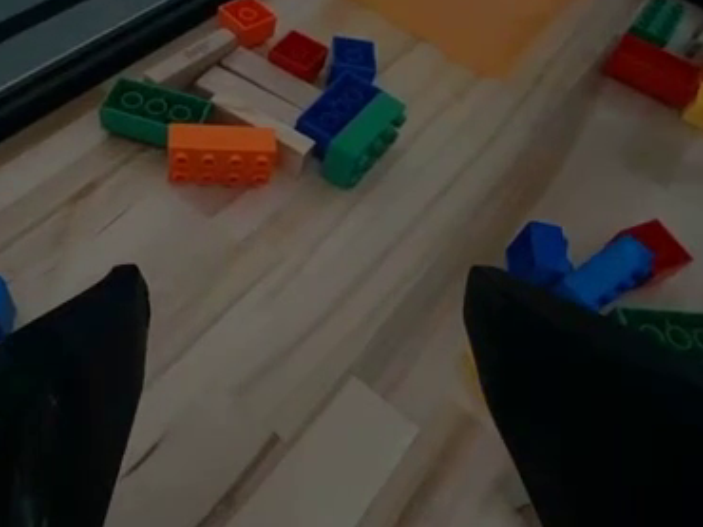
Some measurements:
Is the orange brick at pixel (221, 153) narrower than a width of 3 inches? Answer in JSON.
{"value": true}
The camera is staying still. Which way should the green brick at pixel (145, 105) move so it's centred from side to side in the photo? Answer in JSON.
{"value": "right"}
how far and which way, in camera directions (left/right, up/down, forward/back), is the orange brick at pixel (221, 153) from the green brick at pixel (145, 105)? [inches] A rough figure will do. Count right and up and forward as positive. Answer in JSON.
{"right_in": 2, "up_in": -1, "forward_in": -2}
